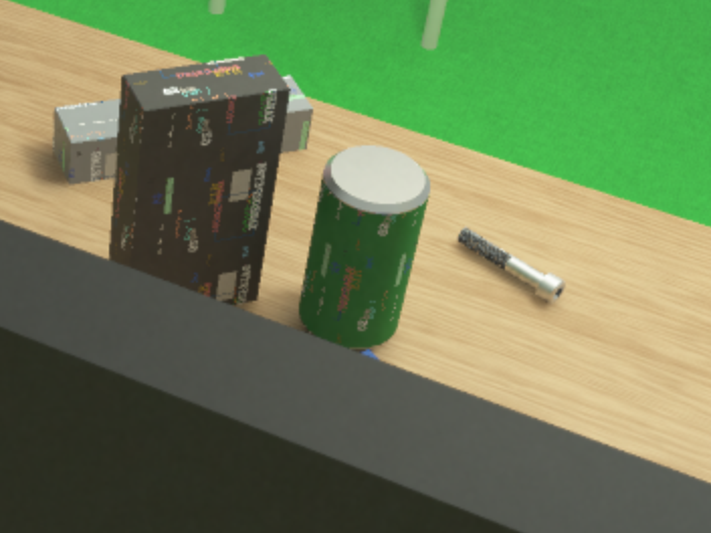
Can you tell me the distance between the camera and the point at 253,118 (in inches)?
36.33

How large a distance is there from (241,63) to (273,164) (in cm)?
6.7

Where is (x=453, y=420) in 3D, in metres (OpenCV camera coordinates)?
(0.013, 0.020, 0.209)

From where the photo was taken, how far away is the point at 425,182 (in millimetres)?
955

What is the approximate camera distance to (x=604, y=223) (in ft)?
3.790

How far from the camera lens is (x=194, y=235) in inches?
38.02

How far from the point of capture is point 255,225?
3.227 feet

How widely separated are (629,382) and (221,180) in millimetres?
298

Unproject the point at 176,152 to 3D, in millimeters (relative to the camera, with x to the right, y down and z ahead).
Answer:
(-106, -68, 914)

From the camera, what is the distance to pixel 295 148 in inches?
45.75

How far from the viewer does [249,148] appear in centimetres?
93.8

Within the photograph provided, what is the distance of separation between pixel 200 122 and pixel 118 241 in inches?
4.44

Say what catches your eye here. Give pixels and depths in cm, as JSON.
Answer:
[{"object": "bolt", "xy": [516, 267], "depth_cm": 108.0}, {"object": "can", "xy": [362, 245], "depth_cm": 94.9}, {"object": "box", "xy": [198, 174], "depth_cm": 93.3}]

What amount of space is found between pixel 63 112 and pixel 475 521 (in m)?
0.933

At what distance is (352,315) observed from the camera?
0.986m
